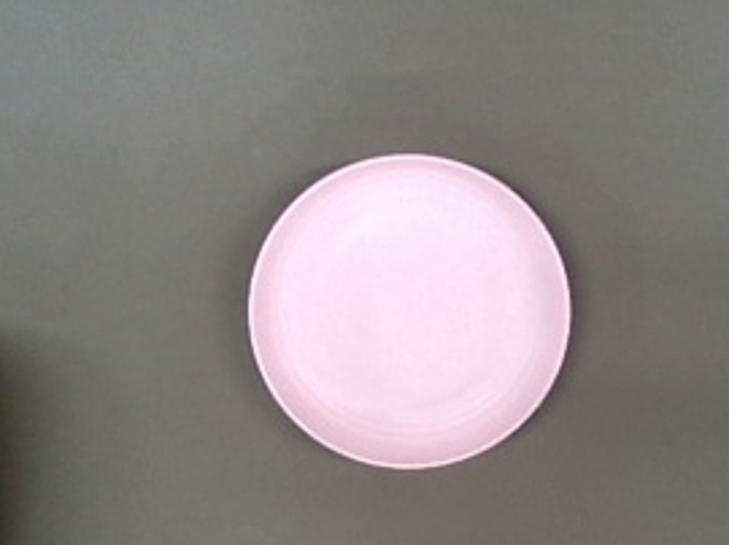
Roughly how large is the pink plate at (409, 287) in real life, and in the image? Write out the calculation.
Actual size ≈ 19.8 cm
Opposite edges: (249, 311), (568, 311)
Apparent size = 568 − 249 = 319 px
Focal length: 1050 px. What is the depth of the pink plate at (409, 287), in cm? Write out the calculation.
Distance = focal length × actual size ÷ apparent size = 1050 × 19.8 ÷ 319 = 65.2 cm
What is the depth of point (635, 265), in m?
0.667
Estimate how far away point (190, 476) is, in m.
0.686
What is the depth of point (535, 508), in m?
0.692
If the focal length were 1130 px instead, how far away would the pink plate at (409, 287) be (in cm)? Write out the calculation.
Distance = focal length × actual size ÷ apparent size = 1130 × 19.8 ÷ 319 = 70.1 cm
